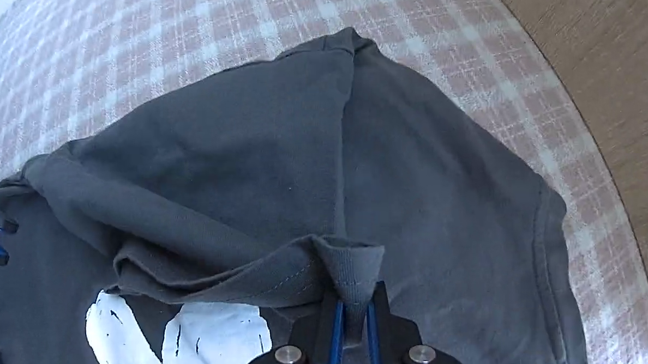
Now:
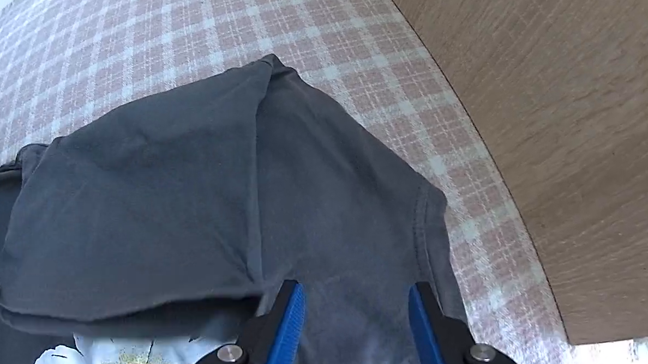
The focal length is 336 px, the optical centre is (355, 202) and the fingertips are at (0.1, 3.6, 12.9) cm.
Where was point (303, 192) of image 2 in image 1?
[401, 197]
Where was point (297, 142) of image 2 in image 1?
[389, 133]
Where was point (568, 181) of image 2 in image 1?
out of view
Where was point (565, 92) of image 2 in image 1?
out of view
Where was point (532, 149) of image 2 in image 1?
out of view
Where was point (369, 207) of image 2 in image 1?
[482, 217]
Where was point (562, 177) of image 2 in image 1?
out of view
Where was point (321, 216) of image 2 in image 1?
[425, 227]
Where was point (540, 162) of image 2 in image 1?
out of view
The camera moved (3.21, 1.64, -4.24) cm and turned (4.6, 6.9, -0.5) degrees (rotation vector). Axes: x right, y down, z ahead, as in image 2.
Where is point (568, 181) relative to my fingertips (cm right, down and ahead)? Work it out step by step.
Same point in image 1: out of view, so can't triangulate
Depth by eye ≈ 17.2 cm
Right of the camera ≈ 12.7 cm
Down from the camera ≈ -1.3 cm
Offset = (right, down, depth) − fingertips = (12.7, -1.3, 17.2) − (0.1, 3.6, 12.9) = (12.6, -4.9, 4.3) cm
Between the fingers? no
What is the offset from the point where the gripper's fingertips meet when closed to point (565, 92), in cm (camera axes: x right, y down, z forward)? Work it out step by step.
Same point in image 1: out of view, so can't triangulate
Depth by eye ≈ 15.3 cm
Right of the camera ≈ 11.7 cm
Down from the camera ≈ -6.1 cm
Offset = (right, down, depth) − fingertips = (11.7, -6.1, 15.3) − (0.1, 3.6, 12.9) = (11.6, -9.7, 2.4) cm
Between the fingers? no
